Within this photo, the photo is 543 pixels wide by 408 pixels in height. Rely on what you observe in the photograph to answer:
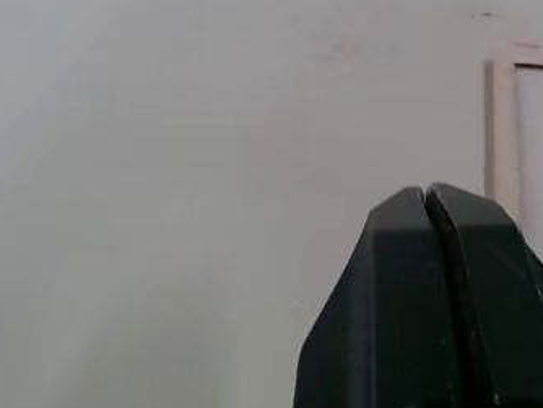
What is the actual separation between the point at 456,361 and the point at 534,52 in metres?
0.237

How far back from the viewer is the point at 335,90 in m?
0.255

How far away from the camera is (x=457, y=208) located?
0.081m

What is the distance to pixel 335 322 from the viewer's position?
70mm

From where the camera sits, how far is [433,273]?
2.79 inches

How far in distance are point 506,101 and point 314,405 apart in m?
0.205

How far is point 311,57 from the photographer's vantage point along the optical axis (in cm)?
27.0

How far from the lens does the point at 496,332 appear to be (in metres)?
0.063

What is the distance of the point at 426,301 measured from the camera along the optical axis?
68 mm

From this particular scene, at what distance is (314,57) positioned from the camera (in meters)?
0.270

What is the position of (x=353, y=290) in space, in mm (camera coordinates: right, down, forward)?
(9, 9, 72)

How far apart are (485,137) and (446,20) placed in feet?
0.265

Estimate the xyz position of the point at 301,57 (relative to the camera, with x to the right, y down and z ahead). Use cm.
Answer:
(1.3, -6.2, 27.0)

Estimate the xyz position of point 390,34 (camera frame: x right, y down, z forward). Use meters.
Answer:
(0.053, -0.075, 0.277)

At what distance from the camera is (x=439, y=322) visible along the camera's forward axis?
6.5 centimetres
